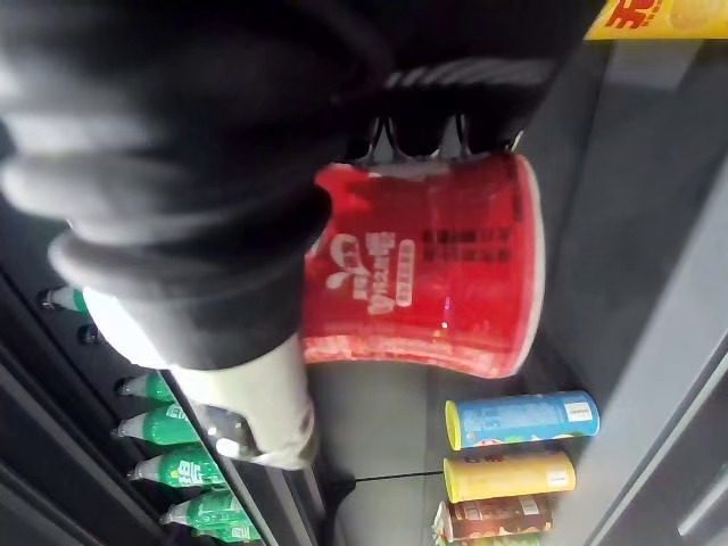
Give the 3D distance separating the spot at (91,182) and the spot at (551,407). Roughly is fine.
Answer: about 56 centimeters
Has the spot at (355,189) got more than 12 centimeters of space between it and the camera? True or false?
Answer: false
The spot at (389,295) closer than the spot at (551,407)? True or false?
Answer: true
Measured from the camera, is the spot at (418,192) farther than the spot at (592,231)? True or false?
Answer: false
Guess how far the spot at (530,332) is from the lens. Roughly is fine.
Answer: about 9 centimeters
